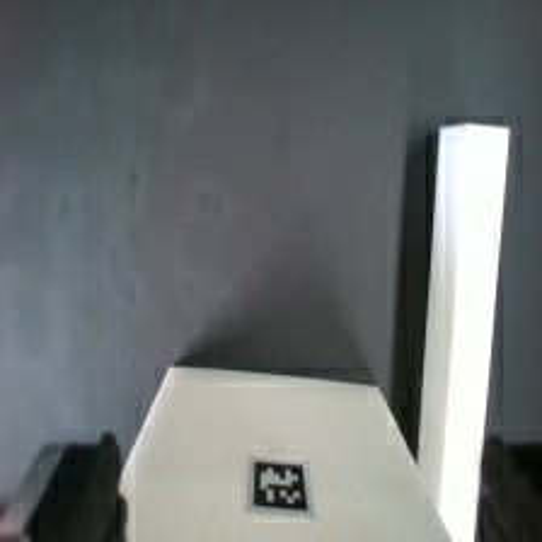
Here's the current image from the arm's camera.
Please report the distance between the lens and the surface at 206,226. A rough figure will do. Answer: 8 inches
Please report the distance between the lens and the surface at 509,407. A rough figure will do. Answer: 9 inches
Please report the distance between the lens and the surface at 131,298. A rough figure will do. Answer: 8 inches
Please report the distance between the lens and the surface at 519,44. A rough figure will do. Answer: 8 inches
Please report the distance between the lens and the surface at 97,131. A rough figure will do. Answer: 8 inches
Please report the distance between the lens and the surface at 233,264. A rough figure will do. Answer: 8 inches
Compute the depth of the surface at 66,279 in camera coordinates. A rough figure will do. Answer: 8 inches
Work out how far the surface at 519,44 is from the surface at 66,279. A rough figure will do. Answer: 10 inches
